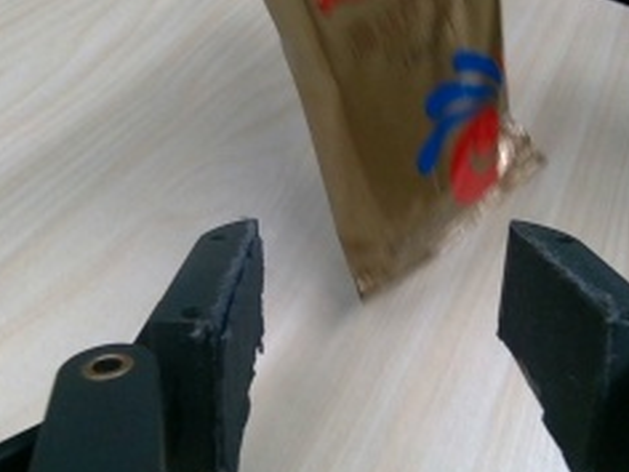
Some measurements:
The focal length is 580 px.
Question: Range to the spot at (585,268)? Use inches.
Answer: about 3.3 inches

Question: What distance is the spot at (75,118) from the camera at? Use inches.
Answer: about 10.7 inches

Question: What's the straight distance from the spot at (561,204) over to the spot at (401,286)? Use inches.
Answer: about 3.8 inches

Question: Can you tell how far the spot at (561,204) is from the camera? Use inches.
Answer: about 10.6 inches

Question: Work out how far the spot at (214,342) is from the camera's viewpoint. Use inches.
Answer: about 2.9 inches

